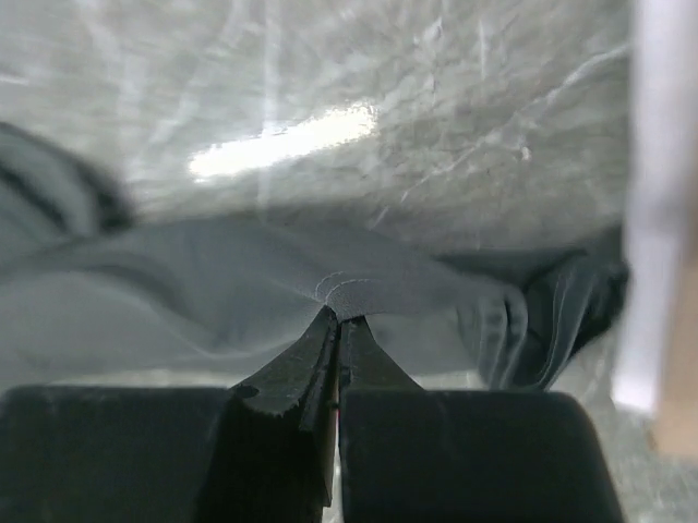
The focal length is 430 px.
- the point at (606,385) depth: 26 centimetres
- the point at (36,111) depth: 31 centimetres
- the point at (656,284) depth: 20 centimetres
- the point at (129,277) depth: 28 centimetres
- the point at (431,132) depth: 24 centimetres
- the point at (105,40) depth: 28 centimetres
